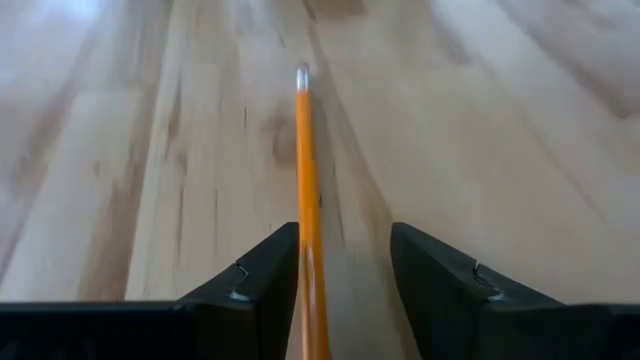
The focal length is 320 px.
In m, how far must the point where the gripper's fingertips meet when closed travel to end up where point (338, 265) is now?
0.015

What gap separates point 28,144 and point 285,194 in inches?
5.24

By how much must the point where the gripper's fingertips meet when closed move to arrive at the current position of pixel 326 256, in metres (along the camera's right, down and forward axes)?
(-0.008, 0.009, 0.012)

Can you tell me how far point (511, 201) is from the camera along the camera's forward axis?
0.133 m

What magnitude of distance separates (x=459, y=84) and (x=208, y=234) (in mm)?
148

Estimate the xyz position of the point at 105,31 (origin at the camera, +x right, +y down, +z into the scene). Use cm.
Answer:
(-14.7, -10.3, 21.7)

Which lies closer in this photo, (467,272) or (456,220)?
(467,272)

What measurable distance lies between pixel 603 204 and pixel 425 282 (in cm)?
10.5

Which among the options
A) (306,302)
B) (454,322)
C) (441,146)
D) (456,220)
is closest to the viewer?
(454,322)

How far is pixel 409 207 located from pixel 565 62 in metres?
0.142

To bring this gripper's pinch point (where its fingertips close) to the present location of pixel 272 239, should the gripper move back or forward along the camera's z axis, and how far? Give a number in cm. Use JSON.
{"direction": "back", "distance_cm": 2.1}

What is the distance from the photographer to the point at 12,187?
143 millimetres

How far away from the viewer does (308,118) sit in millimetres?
157

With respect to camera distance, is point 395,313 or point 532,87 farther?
point 532,87

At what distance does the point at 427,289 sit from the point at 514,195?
0.081m

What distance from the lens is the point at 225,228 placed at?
12.9 cm

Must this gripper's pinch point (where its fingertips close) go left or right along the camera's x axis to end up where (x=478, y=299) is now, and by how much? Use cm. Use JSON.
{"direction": "right", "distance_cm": 1.9}

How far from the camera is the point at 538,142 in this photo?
0.493 feet

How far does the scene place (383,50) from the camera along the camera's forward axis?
196mm

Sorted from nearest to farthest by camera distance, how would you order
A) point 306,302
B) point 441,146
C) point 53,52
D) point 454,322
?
point 454,322, point 306,302, point 441,146, point 53,52

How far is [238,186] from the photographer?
0.140m

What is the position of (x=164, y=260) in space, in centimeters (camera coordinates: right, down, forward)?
(-6.0, 2.9, 12.2)

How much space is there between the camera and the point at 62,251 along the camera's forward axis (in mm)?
125

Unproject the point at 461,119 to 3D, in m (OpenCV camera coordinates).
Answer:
(0.069, -0.031, 0.160)

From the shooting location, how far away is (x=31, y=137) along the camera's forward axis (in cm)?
16.1

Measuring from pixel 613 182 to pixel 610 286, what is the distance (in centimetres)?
5.0
